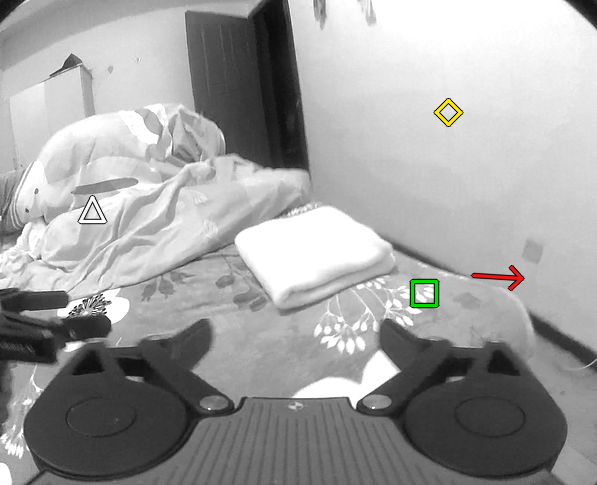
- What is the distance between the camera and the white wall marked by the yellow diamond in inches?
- 35.5 in
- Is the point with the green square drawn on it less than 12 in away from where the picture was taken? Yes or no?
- no
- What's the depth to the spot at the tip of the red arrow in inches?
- 34.1 in
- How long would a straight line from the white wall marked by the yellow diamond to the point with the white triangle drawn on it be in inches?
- 50.7 in
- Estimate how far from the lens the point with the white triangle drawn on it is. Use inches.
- 23.9 in
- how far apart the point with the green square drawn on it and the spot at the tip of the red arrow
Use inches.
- 33.6 in
